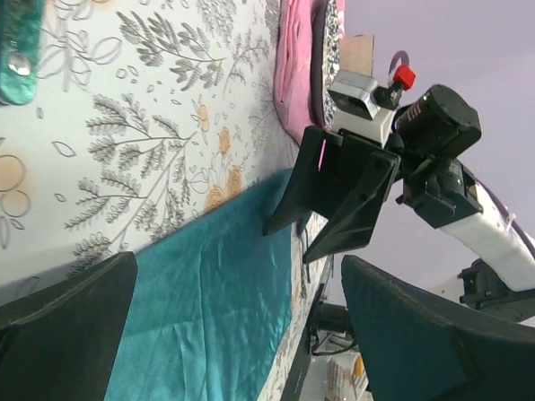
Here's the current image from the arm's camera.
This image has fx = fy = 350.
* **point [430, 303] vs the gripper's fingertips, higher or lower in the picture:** lower
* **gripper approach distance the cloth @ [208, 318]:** 2.4 cm
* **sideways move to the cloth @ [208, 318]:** left by 2.2 cm
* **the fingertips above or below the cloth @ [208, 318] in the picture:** above
